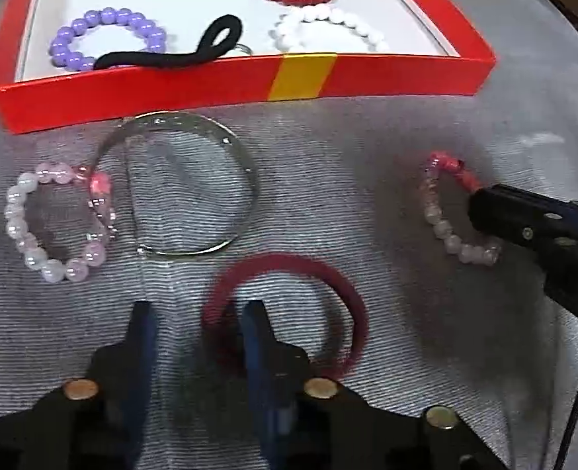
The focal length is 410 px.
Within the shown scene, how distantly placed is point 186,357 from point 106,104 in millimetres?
105

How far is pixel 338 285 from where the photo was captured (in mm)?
142

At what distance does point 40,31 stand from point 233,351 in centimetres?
19.4

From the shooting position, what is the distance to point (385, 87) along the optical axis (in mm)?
195

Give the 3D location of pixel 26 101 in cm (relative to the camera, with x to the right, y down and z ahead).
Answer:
(-10.2, -5.3, 13.0)

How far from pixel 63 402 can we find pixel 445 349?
5.11 inches

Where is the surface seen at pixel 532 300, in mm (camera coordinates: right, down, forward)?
(118, 32, 167)

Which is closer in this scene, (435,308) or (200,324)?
(200,324)

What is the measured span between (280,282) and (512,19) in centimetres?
41.4

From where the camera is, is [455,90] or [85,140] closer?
[85,140]

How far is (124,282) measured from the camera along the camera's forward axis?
12.4 centimetres

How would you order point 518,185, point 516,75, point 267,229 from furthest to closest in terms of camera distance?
point 516,75 → point 518,185 → point 267,229

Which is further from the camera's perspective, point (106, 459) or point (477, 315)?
point (477, 315)

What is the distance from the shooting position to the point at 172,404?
0.112 metres

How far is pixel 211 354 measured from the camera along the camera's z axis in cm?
12.1

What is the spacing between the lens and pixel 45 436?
0.189 ft

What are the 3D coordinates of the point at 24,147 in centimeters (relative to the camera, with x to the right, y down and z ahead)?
(-10.7, -3.6, 13.8)

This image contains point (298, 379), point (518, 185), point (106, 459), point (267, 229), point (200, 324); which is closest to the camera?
point (106, 459)

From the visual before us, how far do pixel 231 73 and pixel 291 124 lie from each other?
0.115 ft

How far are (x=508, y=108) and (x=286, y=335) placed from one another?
0.216 m

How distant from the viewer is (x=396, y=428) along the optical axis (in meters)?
0.078

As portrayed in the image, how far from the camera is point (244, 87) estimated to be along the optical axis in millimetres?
166

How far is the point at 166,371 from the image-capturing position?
11.6 cm
